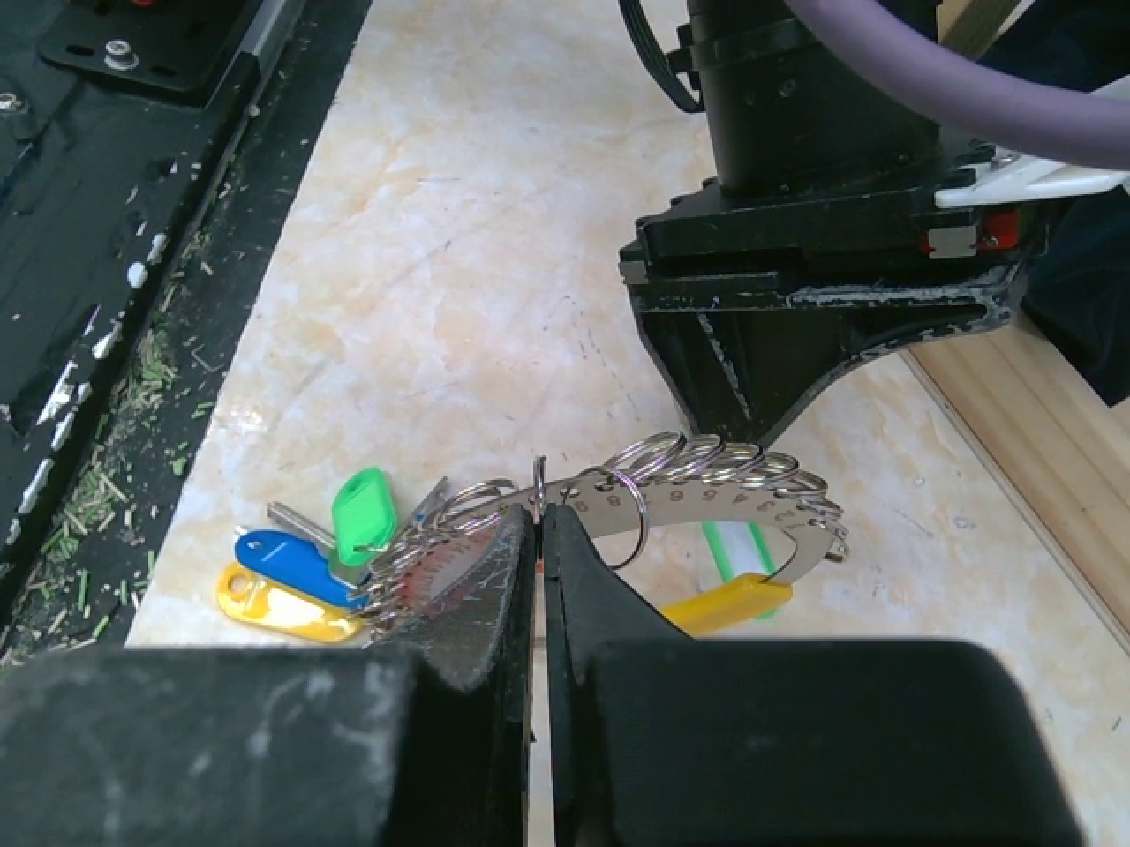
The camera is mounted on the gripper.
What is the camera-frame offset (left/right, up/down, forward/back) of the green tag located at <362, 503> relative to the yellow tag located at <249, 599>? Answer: Right: 34 mm; up: 30 mm; forward: 8 mm
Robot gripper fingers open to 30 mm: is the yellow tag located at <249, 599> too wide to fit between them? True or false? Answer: False
